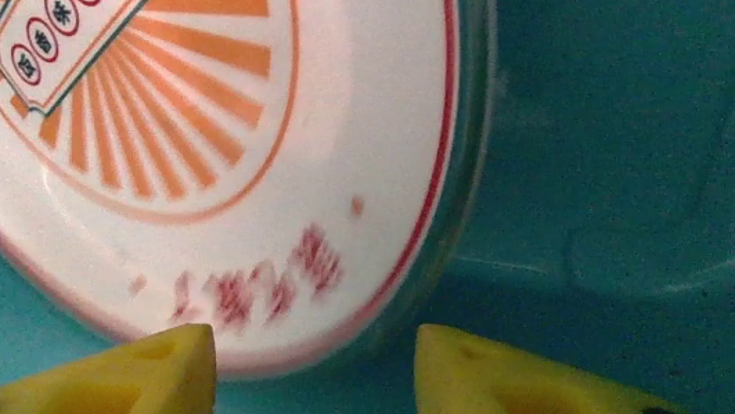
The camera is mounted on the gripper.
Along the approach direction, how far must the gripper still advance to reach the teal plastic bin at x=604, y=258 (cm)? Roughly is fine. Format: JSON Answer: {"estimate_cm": 5}
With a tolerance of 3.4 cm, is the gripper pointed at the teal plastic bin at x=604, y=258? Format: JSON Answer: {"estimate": false}
